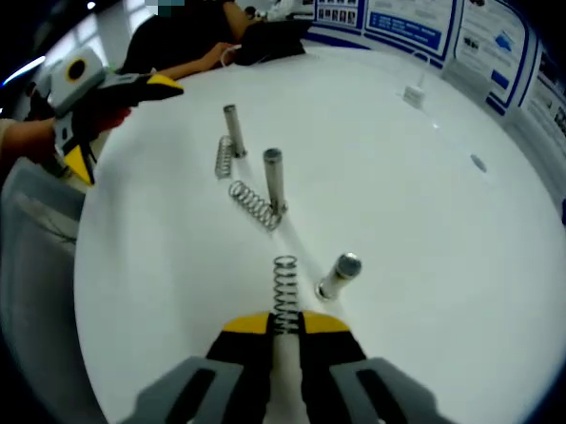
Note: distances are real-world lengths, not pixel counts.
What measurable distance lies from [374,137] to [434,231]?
0.134 m

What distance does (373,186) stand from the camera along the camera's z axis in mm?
174

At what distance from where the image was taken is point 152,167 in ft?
0.670

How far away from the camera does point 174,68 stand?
1.312 ft

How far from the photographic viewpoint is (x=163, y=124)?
26.6 cm

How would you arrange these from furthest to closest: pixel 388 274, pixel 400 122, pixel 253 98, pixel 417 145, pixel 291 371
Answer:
1. pixel 253 98
2. pixel 400 122
3. pixel 417 145
4. pixel 388 274
5. pixel 291 371

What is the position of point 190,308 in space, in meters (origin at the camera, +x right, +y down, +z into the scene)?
(-0.066, 0.068, 0.120)

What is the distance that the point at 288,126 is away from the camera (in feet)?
0.751

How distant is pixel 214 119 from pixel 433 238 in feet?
0.982

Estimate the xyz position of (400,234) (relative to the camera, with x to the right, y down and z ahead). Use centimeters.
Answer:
(9.7, 1.8, 14.6)

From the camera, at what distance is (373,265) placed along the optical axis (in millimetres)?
133

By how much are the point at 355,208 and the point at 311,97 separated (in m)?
0.214

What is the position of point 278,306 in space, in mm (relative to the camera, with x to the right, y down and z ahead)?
(-3, 61, 120)

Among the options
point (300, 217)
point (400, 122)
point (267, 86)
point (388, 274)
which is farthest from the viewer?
point (267, 86)

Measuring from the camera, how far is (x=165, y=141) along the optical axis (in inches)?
9.19

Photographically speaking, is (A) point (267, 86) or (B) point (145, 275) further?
(A) point (267, 86)

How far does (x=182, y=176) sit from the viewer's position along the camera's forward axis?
191 millimetres

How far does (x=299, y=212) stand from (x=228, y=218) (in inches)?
2.27

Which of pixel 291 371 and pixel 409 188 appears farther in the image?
pixel 409 188

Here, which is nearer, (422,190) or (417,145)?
(422,190)

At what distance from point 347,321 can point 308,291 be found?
0.034 m

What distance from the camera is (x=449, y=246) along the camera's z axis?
135mm

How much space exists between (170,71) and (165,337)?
618 mm
